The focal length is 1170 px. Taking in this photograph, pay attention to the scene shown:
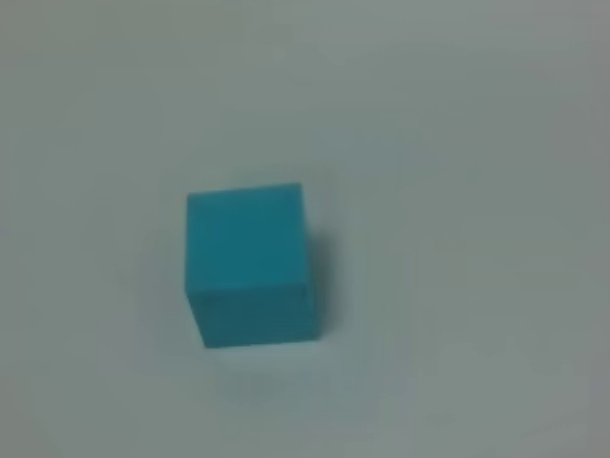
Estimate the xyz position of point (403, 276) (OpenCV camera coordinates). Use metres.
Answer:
(0.035, 0.017, 0.428)

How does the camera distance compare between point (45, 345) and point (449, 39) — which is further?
point (449, 39)

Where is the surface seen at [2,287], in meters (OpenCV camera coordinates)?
(-0.115, 0.022, 0.440)

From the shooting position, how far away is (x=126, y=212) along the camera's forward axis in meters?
0.457

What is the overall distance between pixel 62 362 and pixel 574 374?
0.178 m

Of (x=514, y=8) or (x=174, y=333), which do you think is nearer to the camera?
(x=174, y=333)

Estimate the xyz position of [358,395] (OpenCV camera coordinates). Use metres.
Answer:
(0.018, 0.057, 0.402)

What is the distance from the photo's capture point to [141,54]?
1.660 feet

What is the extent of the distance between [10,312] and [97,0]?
0.548 feet

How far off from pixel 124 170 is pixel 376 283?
116mm

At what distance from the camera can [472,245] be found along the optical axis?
432 mm

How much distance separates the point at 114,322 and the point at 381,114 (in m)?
0.136

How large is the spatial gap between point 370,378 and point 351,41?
160 millimetres

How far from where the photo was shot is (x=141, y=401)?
408mm

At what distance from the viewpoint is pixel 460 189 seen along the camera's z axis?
0.447 meters

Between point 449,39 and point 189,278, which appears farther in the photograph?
point 449,39

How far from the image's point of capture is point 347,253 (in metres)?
0.436

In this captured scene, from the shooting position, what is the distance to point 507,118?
1.524ft

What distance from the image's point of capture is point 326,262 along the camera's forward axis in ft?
1.424

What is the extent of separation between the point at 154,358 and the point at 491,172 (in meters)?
0.146

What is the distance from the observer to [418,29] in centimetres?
49.8
